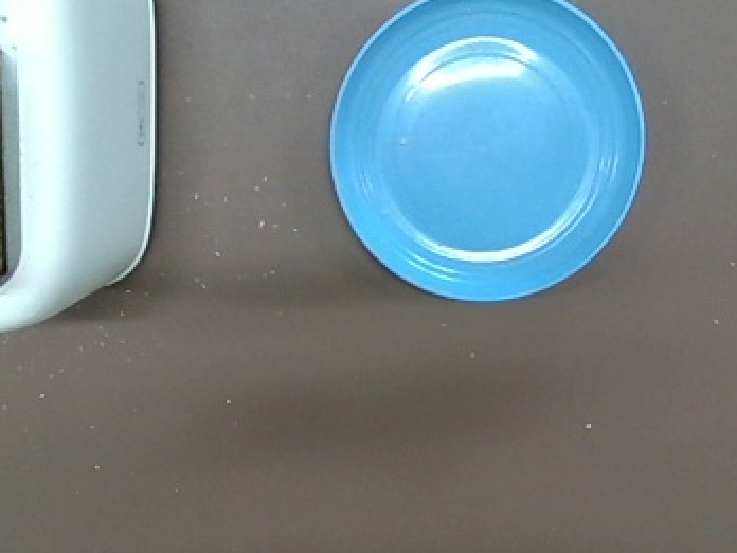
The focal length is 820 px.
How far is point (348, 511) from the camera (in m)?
0.597
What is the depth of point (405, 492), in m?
0.594
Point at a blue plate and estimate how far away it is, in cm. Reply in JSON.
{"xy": [490, 111], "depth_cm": 52.8}
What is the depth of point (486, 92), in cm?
52.5
